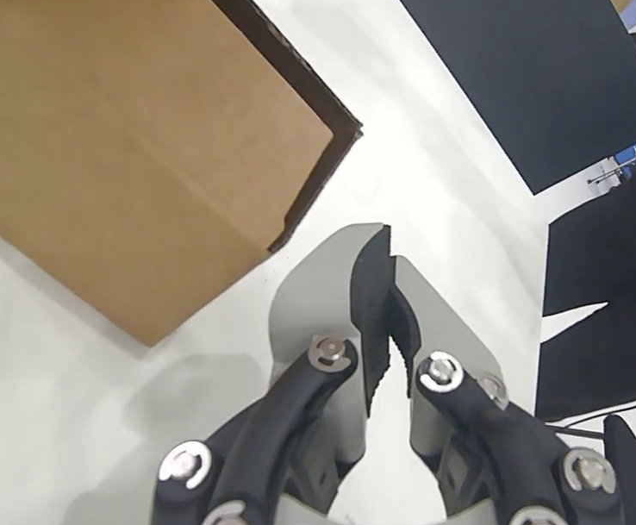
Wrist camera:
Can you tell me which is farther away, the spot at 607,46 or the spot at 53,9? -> the spot at 607,46
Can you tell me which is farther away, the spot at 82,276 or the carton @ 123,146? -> the spot at 82,276
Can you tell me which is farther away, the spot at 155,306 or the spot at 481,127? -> the spot at 481,127
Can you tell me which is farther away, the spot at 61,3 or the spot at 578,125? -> the spot at 578,125
